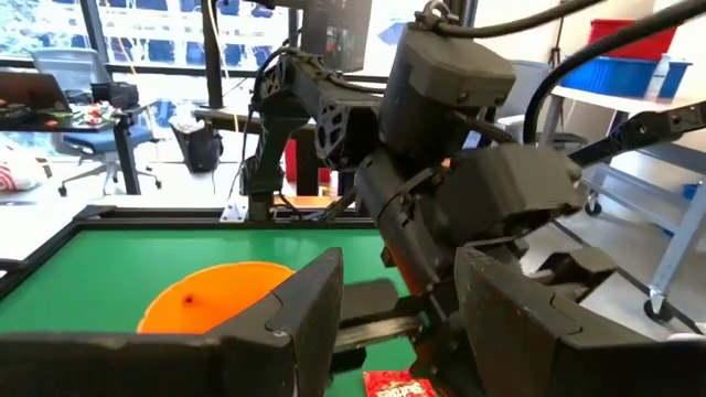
If I'm looking through this camera, how far away is the spot at pixel (100, 215) in m? Tell me briefly. -> 0.75 m from the camera.
If I'm looking through this camera, how far away is the spot at pixel (681, 308) in m? Tell me briefly. -> 1.82 m from the camera.
If I'm looking through this camera, how far away is the spot at pixel (211, 169) in m? Tell me briefly. -> 3.24 m from the camera.
If I'm looking through this camera, how far away is the spot at pixel (528, 66) in m? Tell me briefly. -> 2.58 m from the camera.
If I'm looking through this camera, how far away is the spot at pixel (85, 111) in m? Tell me briefly. -> 1.76 m from the camera.
If I'm looking through this camera, how far away is the spot at pixel (659, 170) in m? Tell me briefly. -> 2.38 m from the camera.
Between the spot at pixel (659, 170) and the spot at pixel (528, 66), what's the distance in m? Answer in a sentence. -> I get 1.12 m.
Compute the depth of the spot at pixel (53, 128) in camera coordinates. Measure in m. Tell me briefly. -> 1.66 m, roughly.
